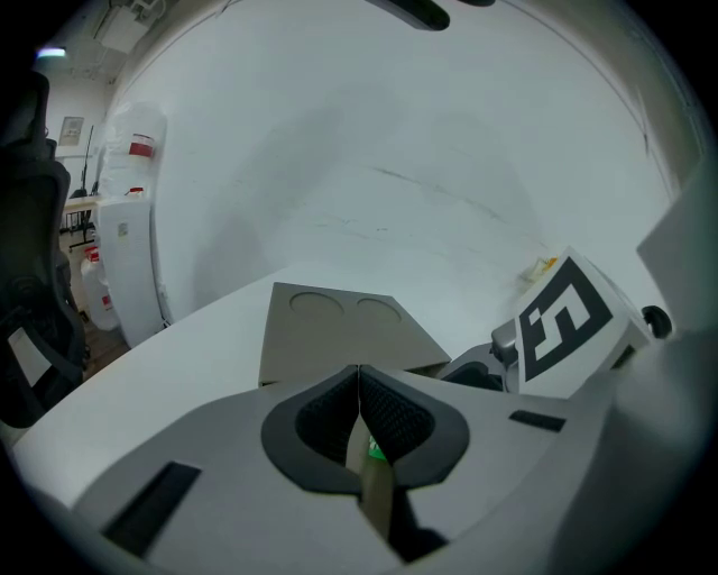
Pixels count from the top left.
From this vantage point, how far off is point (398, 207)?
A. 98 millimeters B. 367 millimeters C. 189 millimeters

B. 367 millimeters

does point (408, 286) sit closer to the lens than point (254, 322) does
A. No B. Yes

A. No

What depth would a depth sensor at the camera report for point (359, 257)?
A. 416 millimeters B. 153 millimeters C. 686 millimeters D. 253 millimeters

A. 416 millimeters

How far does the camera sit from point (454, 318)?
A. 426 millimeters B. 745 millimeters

A. 426 millimeters

